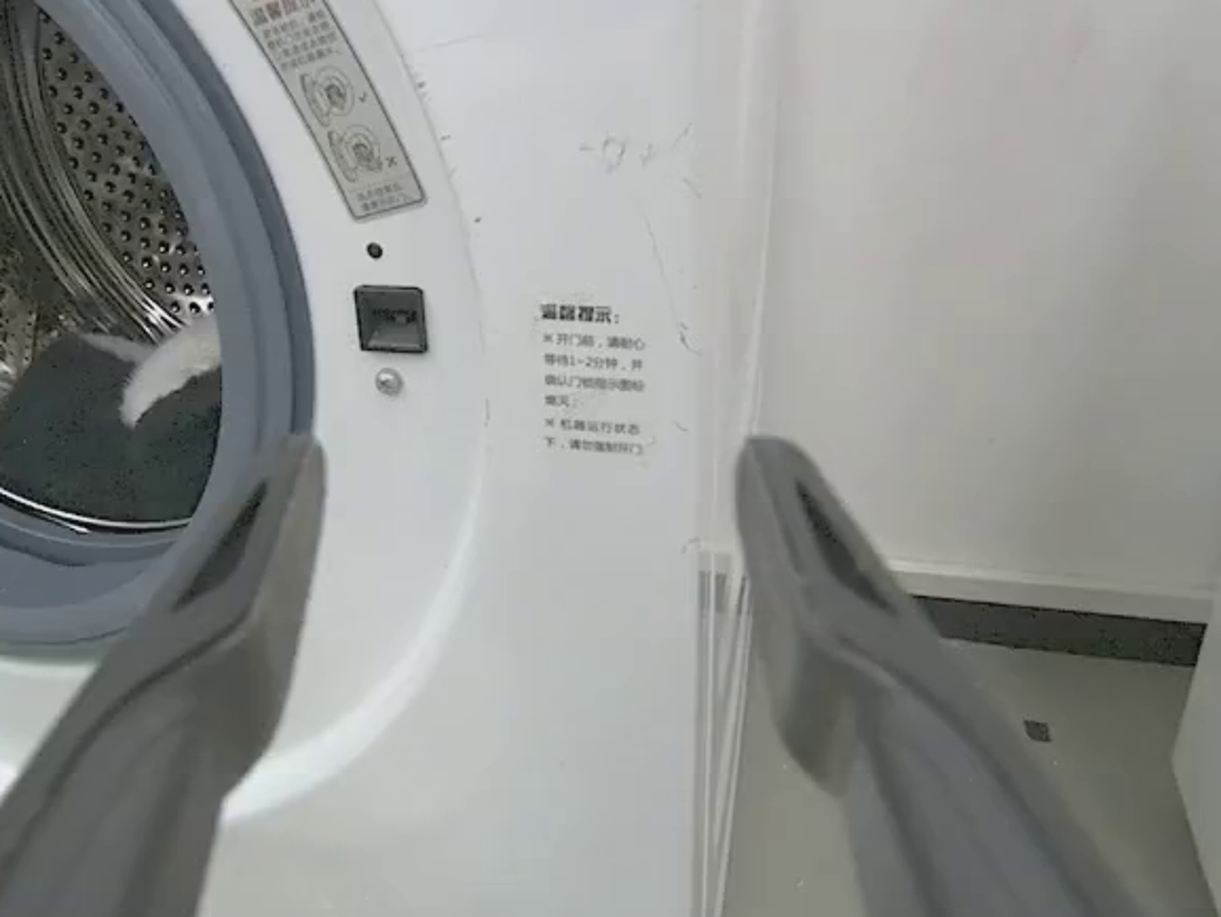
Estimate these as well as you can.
The overall length of the small white label at <594, 351> works out to 0.047m.
The small white label at <594, 351> lies at roughly 0.295m from the camera.
The span of the small white label at <594, 351> from edge to edge is 0.031m.
